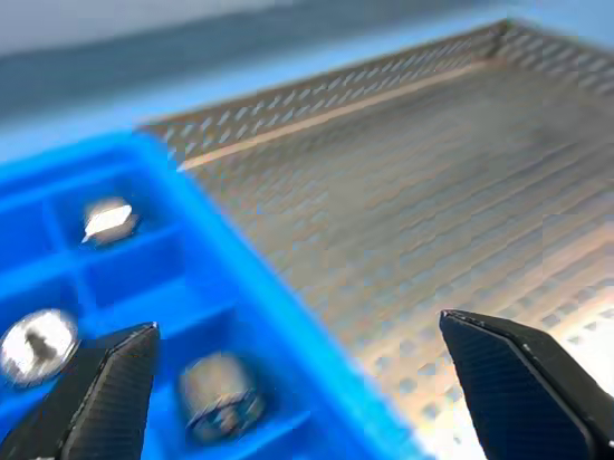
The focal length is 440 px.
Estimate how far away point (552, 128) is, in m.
0.39
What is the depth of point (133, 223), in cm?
23.4
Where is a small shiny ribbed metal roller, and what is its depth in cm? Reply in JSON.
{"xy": [223, 401], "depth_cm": 16.1}
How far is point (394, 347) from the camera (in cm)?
23.4
